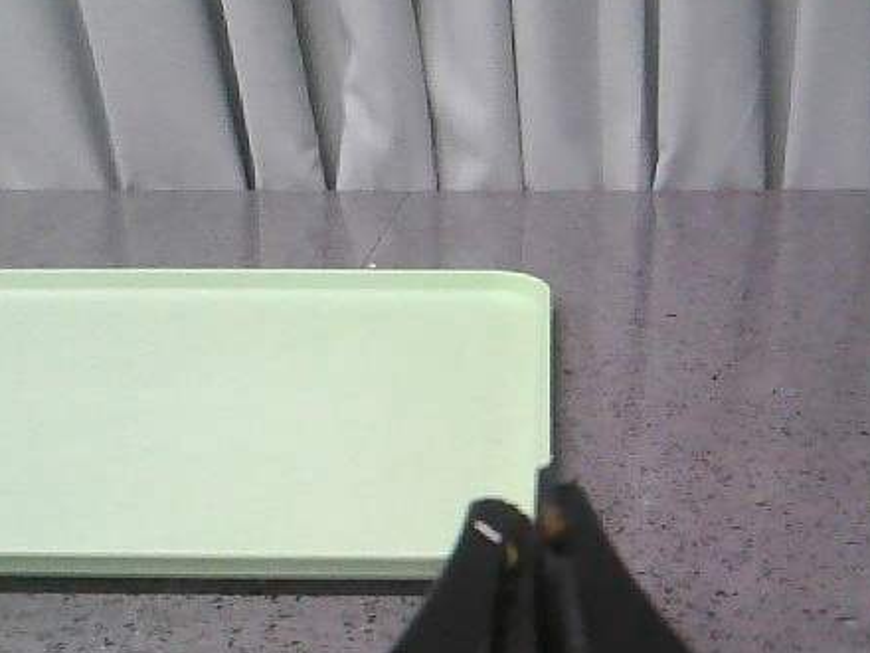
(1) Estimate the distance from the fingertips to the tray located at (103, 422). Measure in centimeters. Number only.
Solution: 30.9
